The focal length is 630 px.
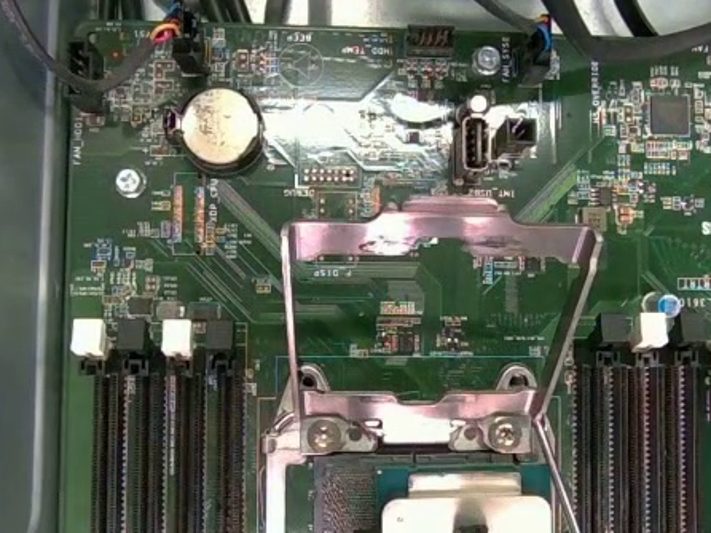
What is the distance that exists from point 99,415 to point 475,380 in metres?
0.097

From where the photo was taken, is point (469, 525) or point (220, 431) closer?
point (469, 525)

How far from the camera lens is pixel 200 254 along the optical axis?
6.65 inches

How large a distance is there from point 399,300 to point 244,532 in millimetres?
72

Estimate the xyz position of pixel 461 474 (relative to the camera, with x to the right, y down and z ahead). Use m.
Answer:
(0.025, 0.048, 0.144)

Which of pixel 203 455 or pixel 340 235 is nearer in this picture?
pixel 340 235

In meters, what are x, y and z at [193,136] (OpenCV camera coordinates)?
(-0.041, -0.033, 0.166)

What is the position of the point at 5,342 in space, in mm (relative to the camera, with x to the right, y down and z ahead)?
(-79, 17, 144)

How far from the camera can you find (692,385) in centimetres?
16.1

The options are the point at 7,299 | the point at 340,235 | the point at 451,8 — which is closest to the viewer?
the point at 340,235

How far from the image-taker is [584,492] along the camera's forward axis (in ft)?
0.530

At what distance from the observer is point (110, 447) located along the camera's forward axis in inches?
6.27

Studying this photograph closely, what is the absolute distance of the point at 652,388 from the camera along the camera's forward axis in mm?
162

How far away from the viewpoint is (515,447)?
0.523 feet

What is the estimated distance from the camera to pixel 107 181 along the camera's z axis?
6.69 inches

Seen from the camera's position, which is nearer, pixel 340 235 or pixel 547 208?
pixel 340 235

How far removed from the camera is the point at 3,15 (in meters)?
0.145

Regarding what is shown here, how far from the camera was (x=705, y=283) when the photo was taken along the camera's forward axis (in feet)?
0.561

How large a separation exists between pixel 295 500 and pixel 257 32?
4.91 inches

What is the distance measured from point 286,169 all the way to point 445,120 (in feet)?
0.149

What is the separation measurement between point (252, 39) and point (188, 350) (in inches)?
3.38

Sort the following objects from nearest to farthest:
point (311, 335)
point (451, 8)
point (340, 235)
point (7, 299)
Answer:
point (340, 235)
point (7, 299)
point (311, 335)
point (451, 8)
